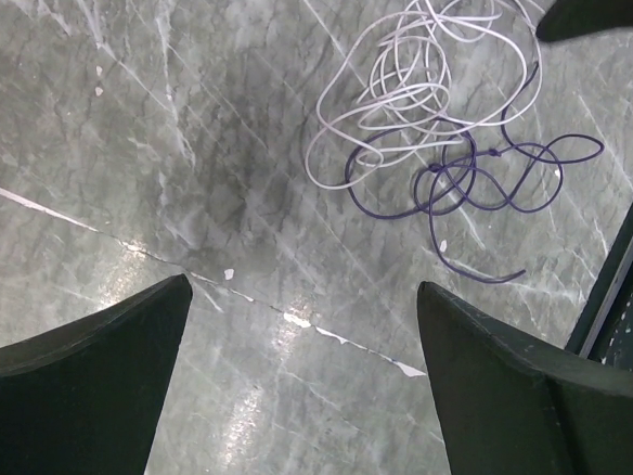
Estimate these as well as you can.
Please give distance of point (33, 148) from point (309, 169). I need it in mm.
About 149 mm.

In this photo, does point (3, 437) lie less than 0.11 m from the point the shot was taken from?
Yes.

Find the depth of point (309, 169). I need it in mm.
About 259 mm.

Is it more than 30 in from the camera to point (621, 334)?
No.

